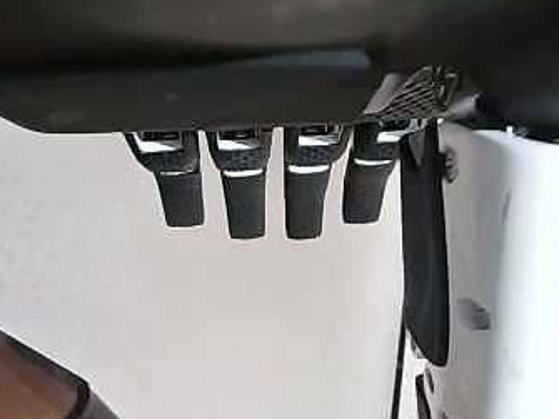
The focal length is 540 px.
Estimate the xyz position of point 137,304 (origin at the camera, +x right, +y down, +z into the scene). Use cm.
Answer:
(-22.0, 15.0, 83.5)

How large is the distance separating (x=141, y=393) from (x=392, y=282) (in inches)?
37.96

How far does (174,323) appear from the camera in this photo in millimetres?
897

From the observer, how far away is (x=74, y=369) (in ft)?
2.435

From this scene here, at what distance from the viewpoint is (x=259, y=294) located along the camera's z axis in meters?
1.084

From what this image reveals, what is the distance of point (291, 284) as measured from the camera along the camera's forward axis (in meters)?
1.176

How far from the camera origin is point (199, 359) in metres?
0.939

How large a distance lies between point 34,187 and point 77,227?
0.081 m

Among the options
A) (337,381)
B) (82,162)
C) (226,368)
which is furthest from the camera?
(337,381)

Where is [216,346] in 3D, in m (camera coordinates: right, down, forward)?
(-0.116, 0.254, 0.977)

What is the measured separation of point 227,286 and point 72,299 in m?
0.326

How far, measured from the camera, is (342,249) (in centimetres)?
136.7

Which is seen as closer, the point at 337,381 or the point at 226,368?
the point at 226,368

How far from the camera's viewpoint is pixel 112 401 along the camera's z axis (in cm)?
78.9

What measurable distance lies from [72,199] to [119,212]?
0.080 metres

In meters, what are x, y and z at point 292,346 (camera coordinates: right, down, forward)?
(0.031, 0.306, 1.179)

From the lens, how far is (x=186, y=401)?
91.3cm

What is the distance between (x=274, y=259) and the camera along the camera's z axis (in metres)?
1.125

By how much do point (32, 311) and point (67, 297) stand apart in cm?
5.3

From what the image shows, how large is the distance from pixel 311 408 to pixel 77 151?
806mm

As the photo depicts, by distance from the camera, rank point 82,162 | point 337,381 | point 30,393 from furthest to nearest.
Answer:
point 337,381 > point 82,162 > point 30,393

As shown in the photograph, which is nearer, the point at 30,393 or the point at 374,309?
the point at 30,393
